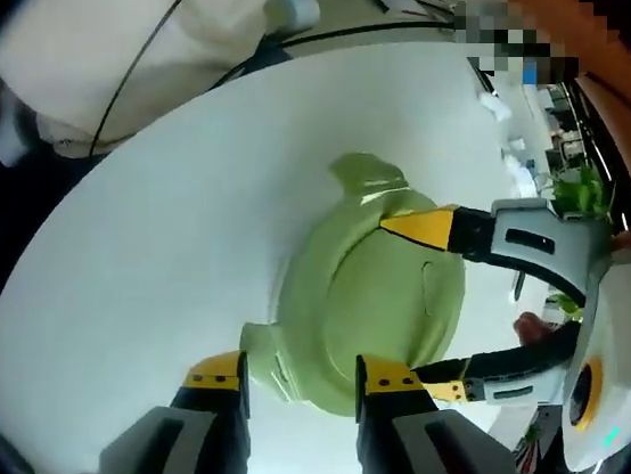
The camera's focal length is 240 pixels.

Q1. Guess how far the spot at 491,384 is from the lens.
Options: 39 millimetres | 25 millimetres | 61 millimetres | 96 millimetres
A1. 96 millimetres

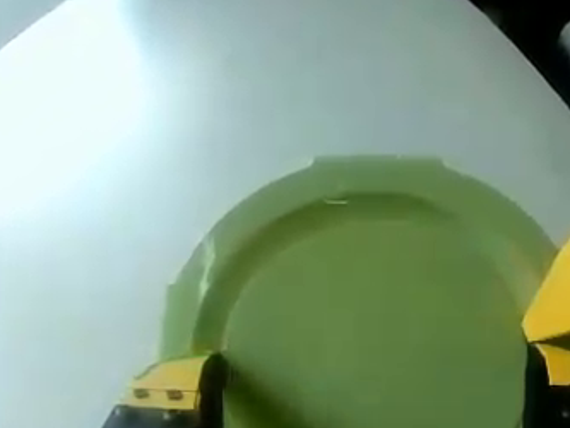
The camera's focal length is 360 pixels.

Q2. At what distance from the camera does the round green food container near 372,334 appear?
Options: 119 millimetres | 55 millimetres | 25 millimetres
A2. 119 millimetres

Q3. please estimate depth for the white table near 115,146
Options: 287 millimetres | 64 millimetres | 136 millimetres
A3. 287 millimetres

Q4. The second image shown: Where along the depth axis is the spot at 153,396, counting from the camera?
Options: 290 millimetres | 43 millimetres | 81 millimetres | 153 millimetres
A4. 81 millimetres

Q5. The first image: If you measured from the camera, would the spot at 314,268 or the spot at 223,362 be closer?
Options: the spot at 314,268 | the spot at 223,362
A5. the spot at 223,362

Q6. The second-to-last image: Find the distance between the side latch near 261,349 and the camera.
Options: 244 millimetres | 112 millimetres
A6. 112 millimetres

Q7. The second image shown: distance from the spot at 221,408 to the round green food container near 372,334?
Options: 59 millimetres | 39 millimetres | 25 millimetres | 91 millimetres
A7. 59 millimetres

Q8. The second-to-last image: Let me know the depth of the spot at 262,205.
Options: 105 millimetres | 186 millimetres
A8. 186 millimetres

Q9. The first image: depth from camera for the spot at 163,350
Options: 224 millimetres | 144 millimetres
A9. 144 millimetres

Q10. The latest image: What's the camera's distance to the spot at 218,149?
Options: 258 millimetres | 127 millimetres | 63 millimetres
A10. 258 millimetres

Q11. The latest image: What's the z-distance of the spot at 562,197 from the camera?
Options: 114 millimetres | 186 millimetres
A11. 186 millimetres

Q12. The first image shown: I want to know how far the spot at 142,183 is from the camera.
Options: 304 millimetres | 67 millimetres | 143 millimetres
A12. 143 millimetres

